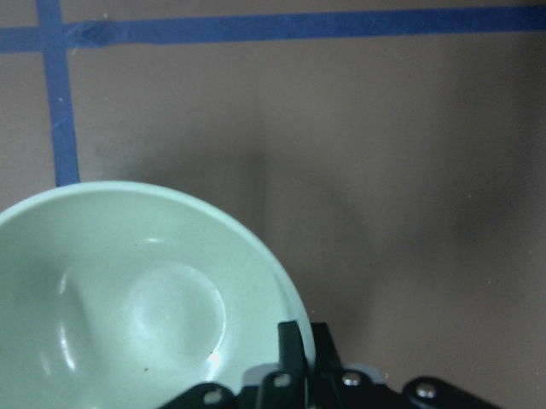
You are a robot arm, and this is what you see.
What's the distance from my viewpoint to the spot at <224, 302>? 17.7 centimeters
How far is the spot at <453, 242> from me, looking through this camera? 18.0 centimeters
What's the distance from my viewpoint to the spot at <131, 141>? 17.3 centimeters
